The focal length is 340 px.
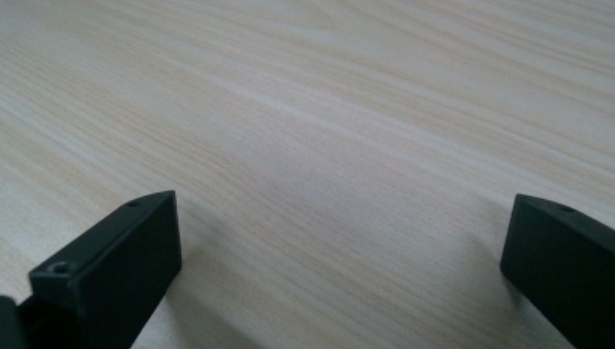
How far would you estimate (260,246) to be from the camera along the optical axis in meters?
0.100

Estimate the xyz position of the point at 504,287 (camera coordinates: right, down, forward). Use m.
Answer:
(0.056, 0.032, 0.096)

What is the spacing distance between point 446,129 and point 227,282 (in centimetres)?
8.9

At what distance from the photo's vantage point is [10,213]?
0.345 ft

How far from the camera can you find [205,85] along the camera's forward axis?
0.426 feet

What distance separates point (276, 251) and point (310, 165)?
3.1 cm

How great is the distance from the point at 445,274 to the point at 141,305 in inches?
3.10

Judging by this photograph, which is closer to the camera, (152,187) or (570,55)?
(152,187)

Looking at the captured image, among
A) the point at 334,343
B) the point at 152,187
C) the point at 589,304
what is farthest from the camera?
the point at 152,187

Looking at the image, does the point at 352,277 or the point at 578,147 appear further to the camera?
the point at 578,147

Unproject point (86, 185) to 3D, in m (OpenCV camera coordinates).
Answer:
(-0.072, 0.004, 0.109)

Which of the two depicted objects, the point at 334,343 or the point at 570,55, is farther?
the point at 570,55

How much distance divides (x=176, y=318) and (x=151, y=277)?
28 millimetres

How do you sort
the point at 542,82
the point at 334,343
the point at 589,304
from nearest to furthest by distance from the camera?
the point at 589,304 → the point at 334,343 → the point at 542,82

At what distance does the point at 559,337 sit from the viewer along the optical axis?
89mm

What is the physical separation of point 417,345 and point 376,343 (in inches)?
0.42

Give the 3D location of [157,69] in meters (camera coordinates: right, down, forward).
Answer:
(-0.059, -0.041, 0.134)

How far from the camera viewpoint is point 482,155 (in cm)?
11.6

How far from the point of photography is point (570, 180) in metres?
0.112

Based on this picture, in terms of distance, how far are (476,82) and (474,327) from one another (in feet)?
0.292

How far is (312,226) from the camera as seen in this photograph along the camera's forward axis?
0.340ft

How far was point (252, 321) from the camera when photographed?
9.1 cm

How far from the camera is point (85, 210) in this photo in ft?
0.346
